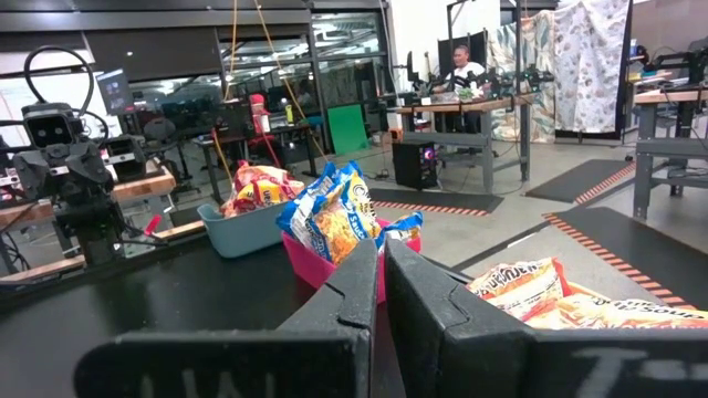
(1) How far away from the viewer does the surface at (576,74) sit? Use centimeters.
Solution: 455.2 centimeters
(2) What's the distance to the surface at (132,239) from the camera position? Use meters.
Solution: 0.699 meters
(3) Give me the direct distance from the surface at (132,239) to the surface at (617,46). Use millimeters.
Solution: 5256 millimeters
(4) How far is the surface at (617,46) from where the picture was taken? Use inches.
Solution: 163.5 inches
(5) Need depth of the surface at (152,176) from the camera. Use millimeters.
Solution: 1684 millimeters
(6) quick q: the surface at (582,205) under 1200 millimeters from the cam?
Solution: no
